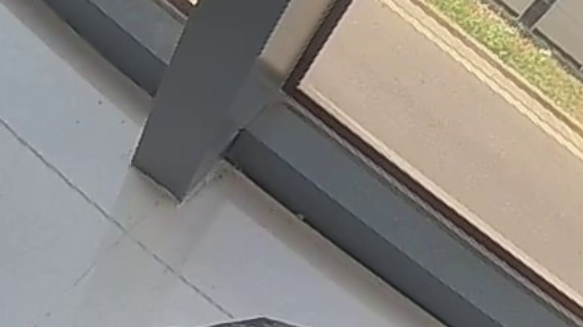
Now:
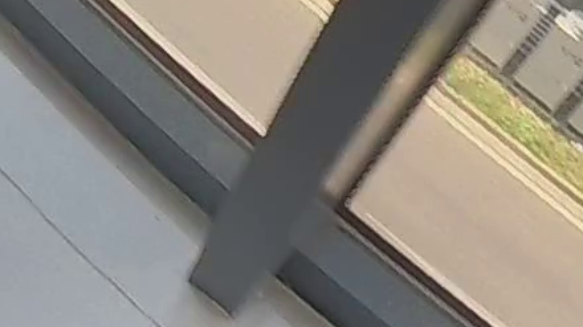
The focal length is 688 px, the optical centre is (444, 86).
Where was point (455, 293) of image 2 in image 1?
[410, 173]
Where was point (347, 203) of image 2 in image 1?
[296, 82]
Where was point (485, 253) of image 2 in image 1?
[440, 130]
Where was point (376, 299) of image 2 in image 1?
[329, 180]
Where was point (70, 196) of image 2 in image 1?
[10, 84]
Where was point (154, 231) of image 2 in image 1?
[97, 116]
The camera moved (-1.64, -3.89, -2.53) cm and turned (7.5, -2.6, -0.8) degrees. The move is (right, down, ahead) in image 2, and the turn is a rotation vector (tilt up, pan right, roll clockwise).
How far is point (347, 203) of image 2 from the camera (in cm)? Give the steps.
In image 1: (296, 82)
Lens distortion: small
Corrected for the turn = (296, 82) rotated by (-7.5, 2.6, 0.8) degrees = (327, 170)
Shift in y = 170 − 203 = -33 px
Pixels from centre = 170 − 86 = 84 px
Depth = (focal length × move down − pixels from centre × move ahead) ÷ shift = (688 × (-3.89) − 84 × (-2.53)) ÷ (-33) = (-2676.32 − (-212.52)) ÷ (-33) = -2463.8 ÷ (-33) = 74.7 cm
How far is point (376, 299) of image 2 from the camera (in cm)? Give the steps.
In image 1: (329, 180)
Lens distortion: too large to triangulate
Depth by eye ≈ 69.0 cm
